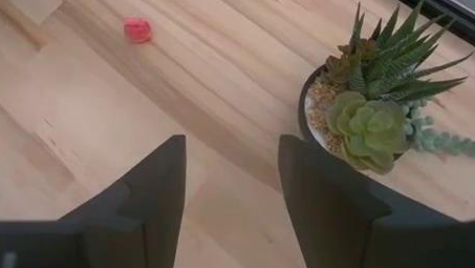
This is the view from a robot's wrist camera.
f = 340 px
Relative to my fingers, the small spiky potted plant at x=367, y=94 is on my right.
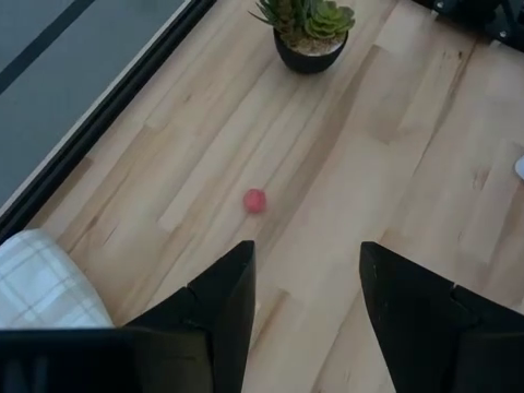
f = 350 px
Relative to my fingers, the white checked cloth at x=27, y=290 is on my left.
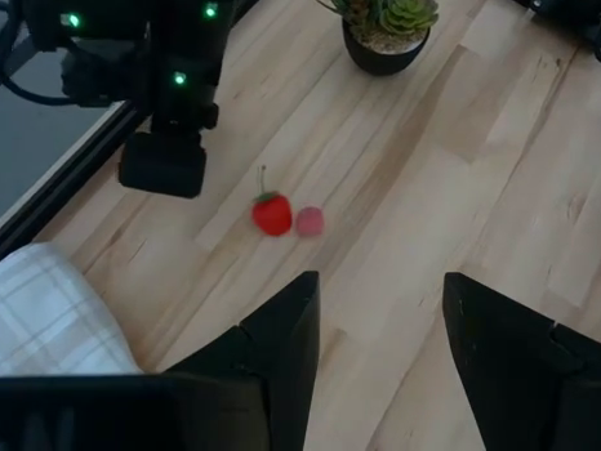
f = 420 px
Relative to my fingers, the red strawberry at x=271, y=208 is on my left.
